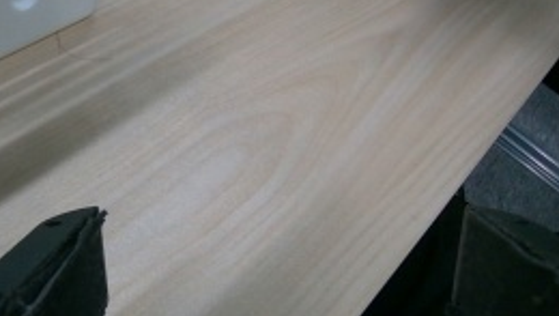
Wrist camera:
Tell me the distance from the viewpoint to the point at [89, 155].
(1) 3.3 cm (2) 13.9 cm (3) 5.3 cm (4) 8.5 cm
2
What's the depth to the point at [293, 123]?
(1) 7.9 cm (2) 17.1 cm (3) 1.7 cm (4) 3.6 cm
2
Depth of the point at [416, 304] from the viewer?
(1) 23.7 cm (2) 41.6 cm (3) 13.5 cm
1
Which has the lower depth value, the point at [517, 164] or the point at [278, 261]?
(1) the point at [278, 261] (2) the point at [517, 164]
1
